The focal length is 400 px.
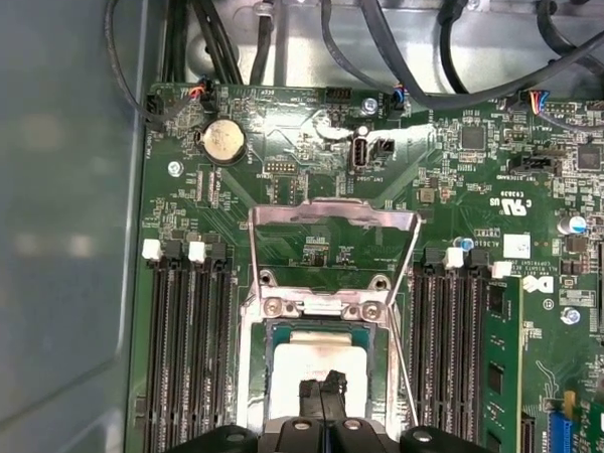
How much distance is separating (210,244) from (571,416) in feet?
0.608

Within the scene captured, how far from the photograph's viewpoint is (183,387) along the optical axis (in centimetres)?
18.8

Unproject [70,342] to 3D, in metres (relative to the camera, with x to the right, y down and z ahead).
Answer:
(-0.085, 0.043, 0.144)

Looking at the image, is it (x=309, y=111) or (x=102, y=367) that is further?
(x=309, y=111)

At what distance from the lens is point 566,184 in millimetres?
199

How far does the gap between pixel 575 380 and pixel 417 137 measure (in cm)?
14.1

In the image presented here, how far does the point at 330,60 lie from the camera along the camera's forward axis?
216 millimetres

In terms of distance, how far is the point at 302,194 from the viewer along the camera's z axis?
0.647 feet

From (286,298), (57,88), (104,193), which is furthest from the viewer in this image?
(286,298)

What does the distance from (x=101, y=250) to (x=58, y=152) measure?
0.154ft

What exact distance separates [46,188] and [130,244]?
6.6 cm

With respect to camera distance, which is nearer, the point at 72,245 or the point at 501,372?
the point at 72,245

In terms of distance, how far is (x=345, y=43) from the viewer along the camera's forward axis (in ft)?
0.711

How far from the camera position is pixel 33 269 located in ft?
0.400

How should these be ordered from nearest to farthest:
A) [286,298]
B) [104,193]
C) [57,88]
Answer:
[57,88] → [104,193] → [286,298]

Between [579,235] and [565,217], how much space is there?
0.041 ft

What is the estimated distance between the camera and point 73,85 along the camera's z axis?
141mm

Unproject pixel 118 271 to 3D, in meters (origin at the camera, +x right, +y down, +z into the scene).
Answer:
(-0.084, 0.021, 0.180)

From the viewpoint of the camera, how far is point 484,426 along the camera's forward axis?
18.3cm

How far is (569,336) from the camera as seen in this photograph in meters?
0.194

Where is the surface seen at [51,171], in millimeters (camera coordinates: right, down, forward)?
(-83, -18, 130)

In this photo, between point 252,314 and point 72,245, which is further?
point 252,314

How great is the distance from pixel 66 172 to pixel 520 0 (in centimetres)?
24.3
